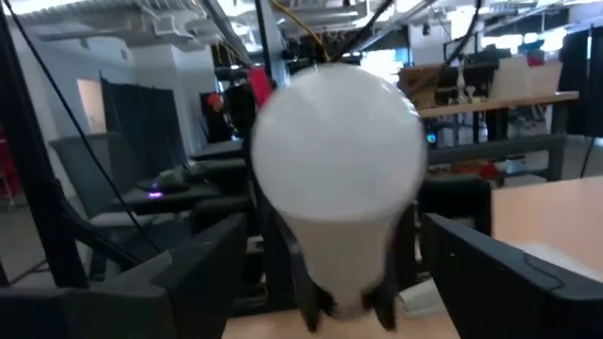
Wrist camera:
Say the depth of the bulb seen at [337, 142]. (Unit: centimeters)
9.3
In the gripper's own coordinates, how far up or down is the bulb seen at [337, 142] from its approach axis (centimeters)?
3.1 up
